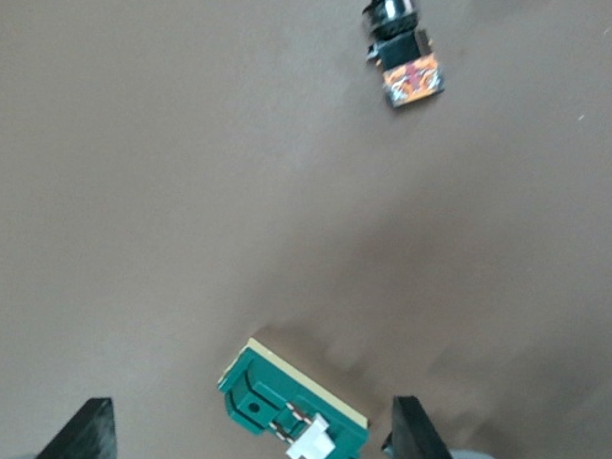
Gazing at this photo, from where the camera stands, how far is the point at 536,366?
0.367 meters

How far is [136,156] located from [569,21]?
314mm

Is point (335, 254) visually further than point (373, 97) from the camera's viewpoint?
Yes

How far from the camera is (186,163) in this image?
36.0 cm

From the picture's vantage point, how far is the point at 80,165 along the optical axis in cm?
37.0

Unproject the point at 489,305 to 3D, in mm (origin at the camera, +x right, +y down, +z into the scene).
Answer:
(137, 57, 360)

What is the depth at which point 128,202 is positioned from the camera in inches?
14.64

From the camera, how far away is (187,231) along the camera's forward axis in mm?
371

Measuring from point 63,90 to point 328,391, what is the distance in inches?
12.49

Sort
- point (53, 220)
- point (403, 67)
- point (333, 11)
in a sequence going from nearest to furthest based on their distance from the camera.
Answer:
point (403, 67) → point (333, 11) → point (53, 220)

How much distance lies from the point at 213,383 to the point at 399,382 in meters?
0.154

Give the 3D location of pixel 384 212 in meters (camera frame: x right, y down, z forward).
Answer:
(0.057, -0.012, 0.353)

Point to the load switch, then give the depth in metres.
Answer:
(291, 406), 0.354 metres

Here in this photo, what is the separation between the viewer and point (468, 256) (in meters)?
0.354

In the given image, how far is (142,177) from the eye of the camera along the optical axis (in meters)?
0.367

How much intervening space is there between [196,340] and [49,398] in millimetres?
158

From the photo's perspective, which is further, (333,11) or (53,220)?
(53,220)

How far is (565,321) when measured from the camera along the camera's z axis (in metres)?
0.357
